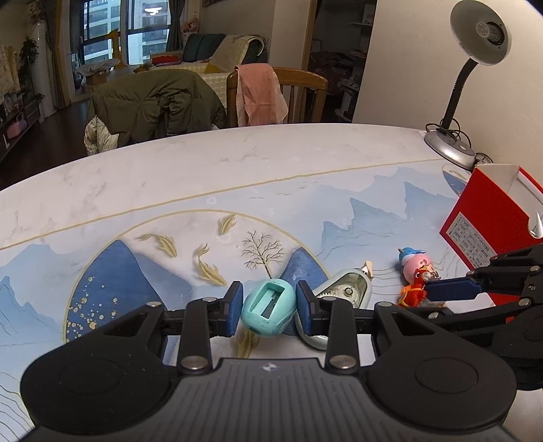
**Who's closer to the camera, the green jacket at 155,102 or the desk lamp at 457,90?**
desk lamp

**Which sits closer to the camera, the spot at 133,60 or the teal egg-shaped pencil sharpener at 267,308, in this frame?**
teal egg-shaped pencil sharpener at 267,308

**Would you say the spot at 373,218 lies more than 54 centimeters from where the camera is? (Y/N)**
N

